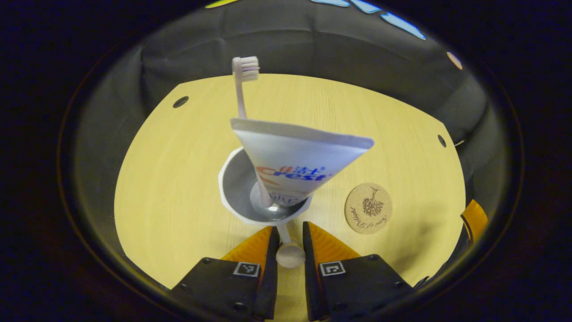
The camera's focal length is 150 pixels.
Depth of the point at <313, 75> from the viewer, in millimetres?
Approximately 384 mm.
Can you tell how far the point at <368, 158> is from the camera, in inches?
9.4 in or so.
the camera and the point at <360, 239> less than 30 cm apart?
Yes.
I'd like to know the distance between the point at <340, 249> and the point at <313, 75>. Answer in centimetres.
They're about 50.7 cm apart.
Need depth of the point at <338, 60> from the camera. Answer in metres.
Somewhere near 0.311 m.
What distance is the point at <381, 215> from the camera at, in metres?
I'd say 0.186 m.
